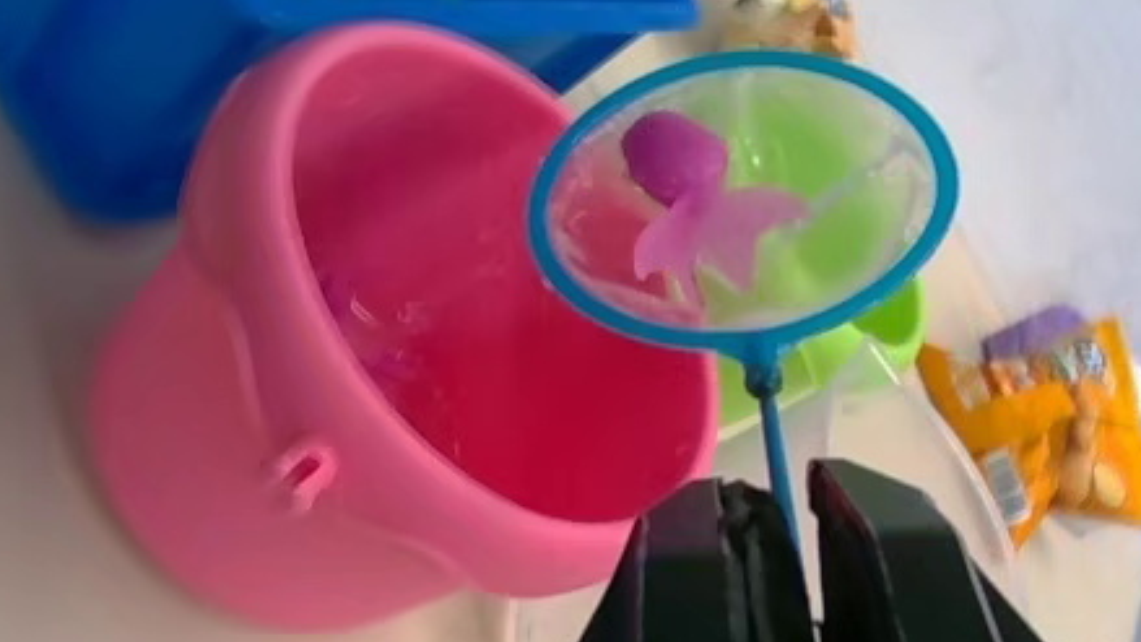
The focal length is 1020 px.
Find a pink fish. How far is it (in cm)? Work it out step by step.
Location: (708, 224)
Opposite edges: (638, 276), (727, 158)
Apparent size = √((727 - 638)² + (276 - 158)²) = 148 px
Real size ≈ 2.8 cm
Depth = focal length × real size / apparent size = 1020 × 2.8 / 148 = 19.3 cm
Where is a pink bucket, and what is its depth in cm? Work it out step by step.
Location: (320, 479)
Opposite edges: (220, 105), (503, 590)
Apparent size = √((503 - 220)² + (590 - 105)²) = 562 px
Real size ≈ 10.2 cm
Depth = focal length × real size / apparent size = 1020 × 10.2 / 562 = 18.5 cm
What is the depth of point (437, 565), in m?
0.190
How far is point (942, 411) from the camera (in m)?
0.556
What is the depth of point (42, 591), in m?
0.207
